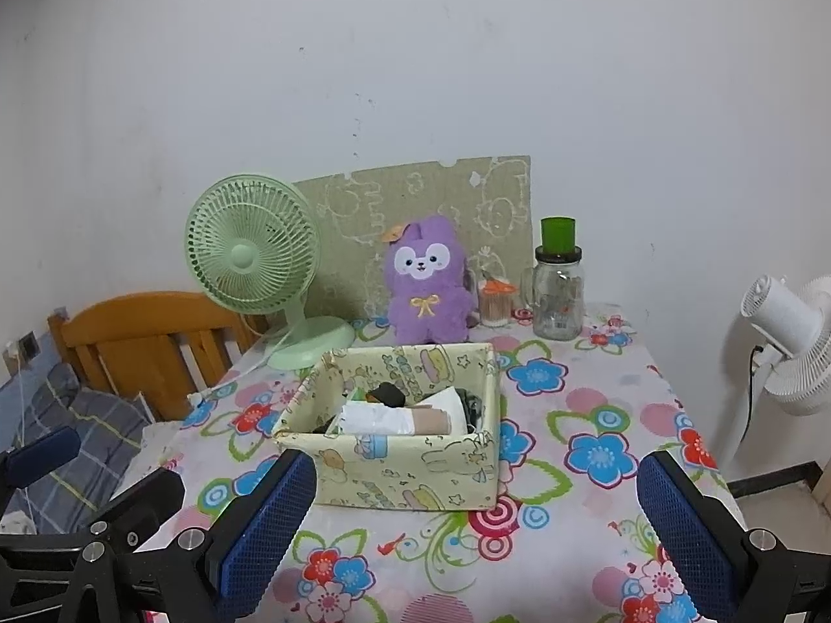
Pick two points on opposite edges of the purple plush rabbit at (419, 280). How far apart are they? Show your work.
True size ≈ 12.6 cm
Opposite edges: (386, 283), (463, 277)
Apparent size = √((463 - 386)² + (283 - 277)²) = 77 px
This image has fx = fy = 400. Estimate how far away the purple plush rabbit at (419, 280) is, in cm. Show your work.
Distance = focal length × true size / apparent size = 400 × 12.6 / 77 = 65.5 cm
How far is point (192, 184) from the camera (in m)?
0.633
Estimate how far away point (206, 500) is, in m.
0.355
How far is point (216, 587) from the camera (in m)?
0.053
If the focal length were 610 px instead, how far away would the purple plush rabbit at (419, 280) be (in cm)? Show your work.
Distance = focal length × true size / apparent size = 610 × 12.6 / 77 = 99.8 cm
